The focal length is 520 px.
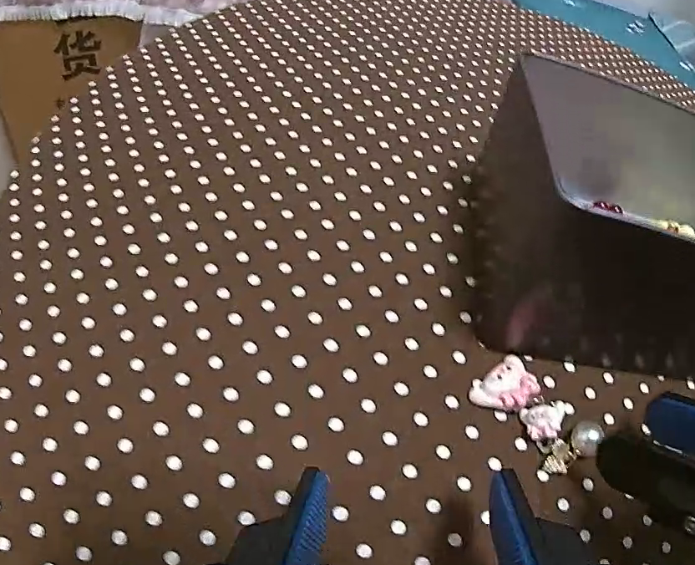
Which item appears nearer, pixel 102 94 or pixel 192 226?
pixel 192 226

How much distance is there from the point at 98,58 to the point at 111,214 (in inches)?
33.24

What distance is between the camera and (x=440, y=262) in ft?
0.63

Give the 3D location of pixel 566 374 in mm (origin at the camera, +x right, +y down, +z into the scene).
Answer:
(77, 31, 167)

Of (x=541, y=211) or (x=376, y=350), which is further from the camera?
(x=376, y=350)

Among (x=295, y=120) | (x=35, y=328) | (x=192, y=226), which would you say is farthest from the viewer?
(x=295, y=120)

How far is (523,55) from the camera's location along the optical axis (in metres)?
0.18

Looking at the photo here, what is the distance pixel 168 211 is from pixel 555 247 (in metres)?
0.14

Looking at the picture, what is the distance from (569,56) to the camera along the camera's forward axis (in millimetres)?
353

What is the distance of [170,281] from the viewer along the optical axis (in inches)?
6.89

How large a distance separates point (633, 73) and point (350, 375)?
1.235ft

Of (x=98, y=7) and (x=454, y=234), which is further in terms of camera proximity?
(x=98, y=7)

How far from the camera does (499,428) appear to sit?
152 millimetres

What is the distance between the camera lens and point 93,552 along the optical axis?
0.377 feet

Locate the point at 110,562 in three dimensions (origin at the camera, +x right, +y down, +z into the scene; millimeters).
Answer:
(-67, 73, 114)

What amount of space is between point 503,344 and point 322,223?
0.08m

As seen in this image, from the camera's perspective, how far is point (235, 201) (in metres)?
0.20

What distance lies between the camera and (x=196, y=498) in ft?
0.42

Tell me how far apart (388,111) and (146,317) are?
0.528 ft

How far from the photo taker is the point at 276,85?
263 mm

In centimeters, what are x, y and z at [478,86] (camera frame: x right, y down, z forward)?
(7.6, -12.1, 29.0)

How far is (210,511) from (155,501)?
0.053ft

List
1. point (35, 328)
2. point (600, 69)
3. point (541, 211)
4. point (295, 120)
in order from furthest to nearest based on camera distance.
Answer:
point (600, 69), point (295, 120), point (35, 328), point (541, 211)
